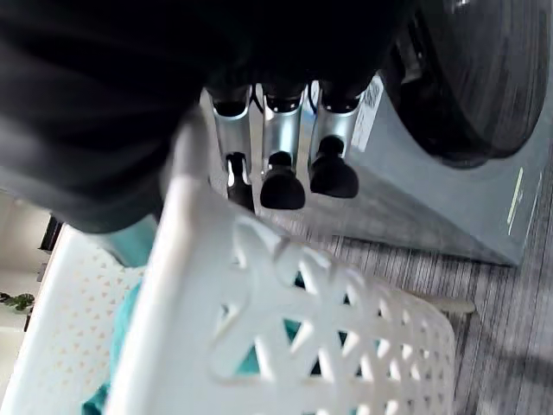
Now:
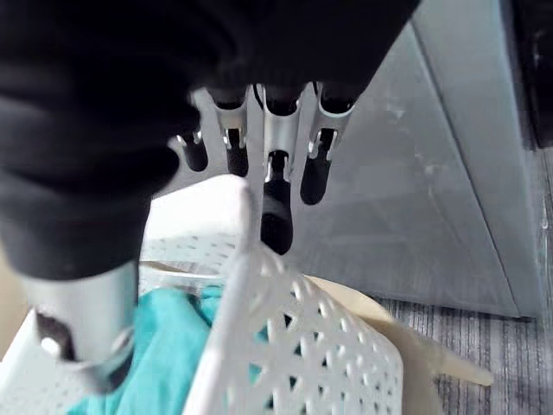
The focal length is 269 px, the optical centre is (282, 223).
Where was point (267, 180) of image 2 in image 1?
moved
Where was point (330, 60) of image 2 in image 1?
on the gripper
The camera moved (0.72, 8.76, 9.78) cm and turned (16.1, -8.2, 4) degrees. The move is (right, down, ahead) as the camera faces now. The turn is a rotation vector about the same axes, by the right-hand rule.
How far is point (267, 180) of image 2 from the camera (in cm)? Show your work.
Same point in image 1: it moved, so can't triangulate
Estimated depth: about 14.7 cm
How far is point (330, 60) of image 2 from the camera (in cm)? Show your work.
Same point in image 1: it moves with the camera, so can't triangulate
Estimated depth: about 6.2 cm
